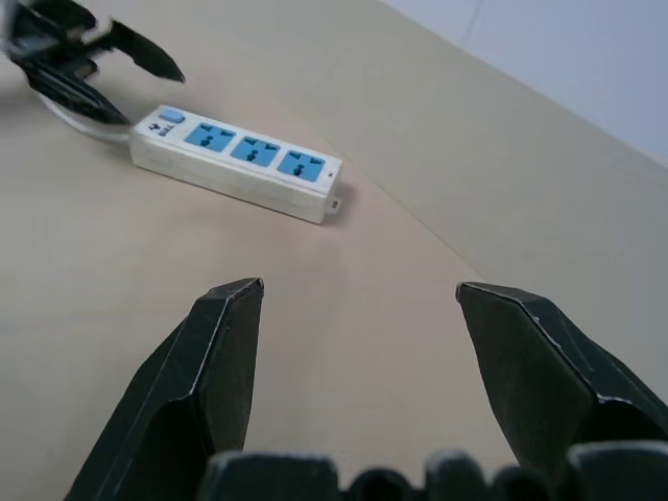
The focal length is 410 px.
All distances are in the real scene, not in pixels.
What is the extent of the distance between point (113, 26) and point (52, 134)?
10.7 cm

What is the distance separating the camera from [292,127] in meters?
0.44

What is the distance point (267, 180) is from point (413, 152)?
197 millimetres

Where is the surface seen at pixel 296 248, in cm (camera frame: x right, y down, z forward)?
(-2.5, 0.0, 32.7)

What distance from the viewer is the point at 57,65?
12.43 inches

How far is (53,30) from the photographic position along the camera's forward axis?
31.0 centimetres

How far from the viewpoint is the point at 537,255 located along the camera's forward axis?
0.38m

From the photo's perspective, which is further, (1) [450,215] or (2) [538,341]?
(1) [450,215]

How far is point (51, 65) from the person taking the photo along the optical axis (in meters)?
0.31

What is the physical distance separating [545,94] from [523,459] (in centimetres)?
67.7

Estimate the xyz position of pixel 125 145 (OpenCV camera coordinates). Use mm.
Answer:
(-180, -92, 363)

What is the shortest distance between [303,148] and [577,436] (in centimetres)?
32.6

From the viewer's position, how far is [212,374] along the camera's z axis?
0.06 m

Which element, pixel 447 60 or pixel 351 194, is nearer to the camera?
pixel 351 194

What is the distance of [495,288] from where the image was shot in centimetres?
8.9

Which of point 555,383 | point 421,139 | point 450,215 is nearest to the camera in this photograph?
point 555,383

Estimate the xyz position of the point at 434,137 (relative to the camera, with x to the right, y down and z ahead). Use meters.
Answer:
(0.125, -0.133, 0.488)

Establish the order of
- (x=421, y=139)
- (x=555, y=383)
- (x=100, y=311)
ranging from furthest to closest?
(x=421, y=139) > (x=100, y=311) > (x=555, y=383)

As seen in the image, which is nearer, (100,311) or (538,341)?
(538,341)

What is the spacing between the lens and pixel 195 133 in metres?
0.34

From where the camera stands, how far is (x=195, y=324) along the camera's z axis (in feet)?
0.23

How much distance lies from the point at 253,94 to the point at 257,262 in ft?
0.81

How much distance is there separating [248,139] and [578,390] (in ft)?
1.09
